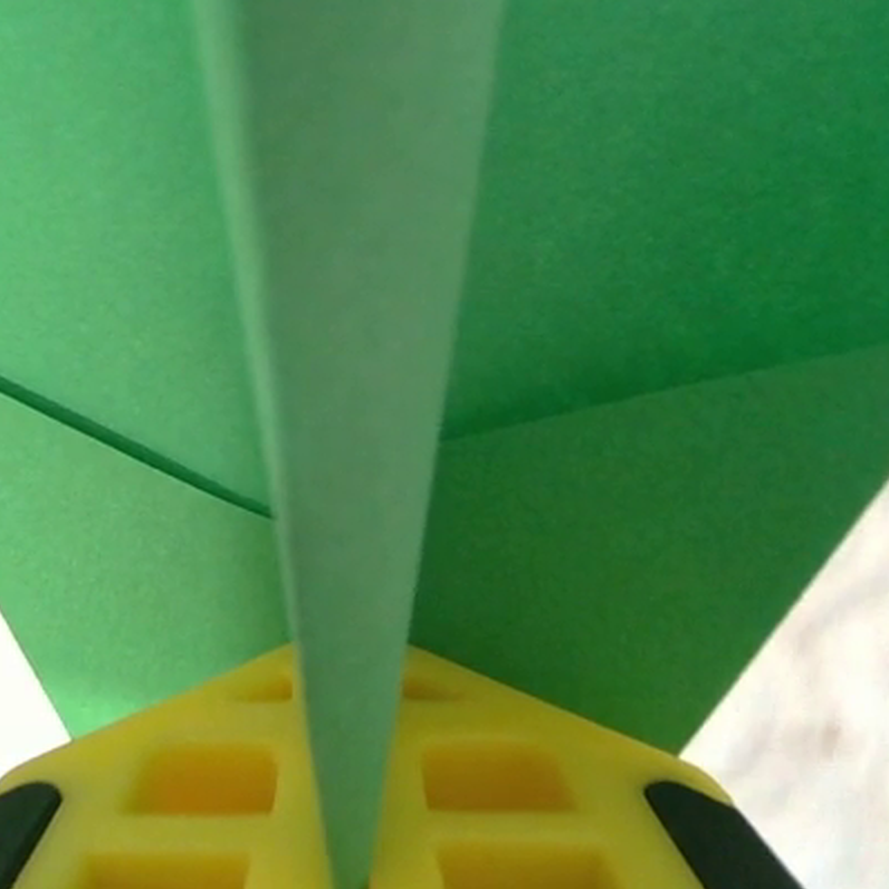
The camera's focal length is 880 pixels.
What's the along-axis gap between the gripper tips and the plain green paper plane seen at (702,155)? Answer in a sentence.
The remaining forward travel before the fingers are even with the plain green paper plane seen at (702,155) is 0.7 centimetres.

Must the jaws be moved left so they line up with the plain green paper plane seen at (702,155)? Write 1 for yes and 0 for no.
0

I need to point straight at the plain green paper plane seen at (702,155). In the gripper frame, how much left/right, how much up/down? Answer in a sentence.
Move the gripper 3.0 centimetres to the right and 5.5 centimetres up.

